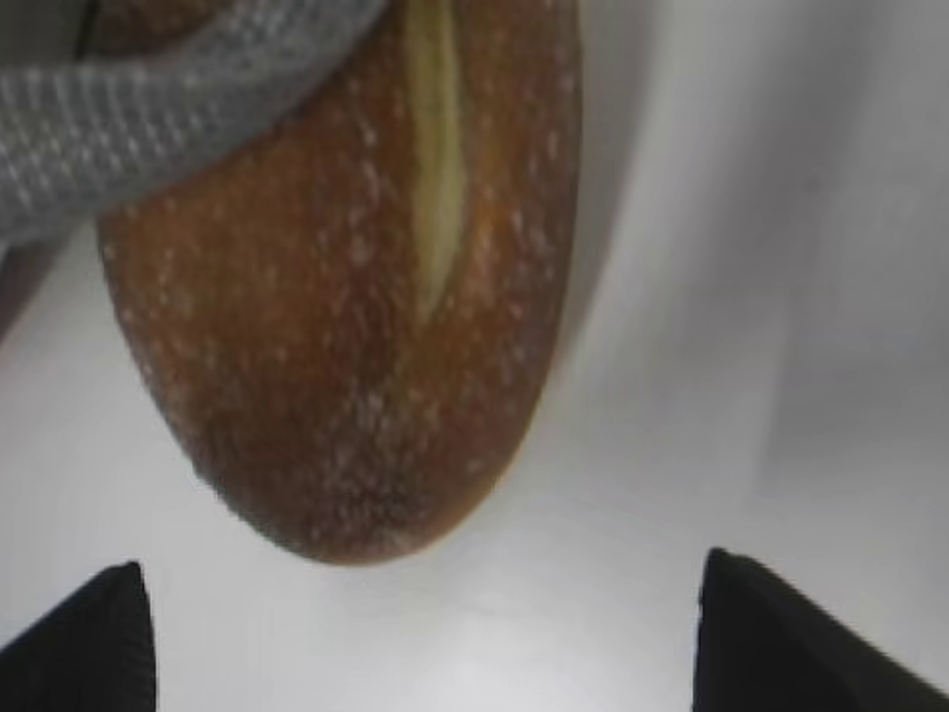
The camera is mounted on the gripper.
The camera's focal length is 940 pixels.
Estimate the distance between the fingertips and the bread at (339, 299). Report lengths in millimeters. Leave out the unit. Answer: 43
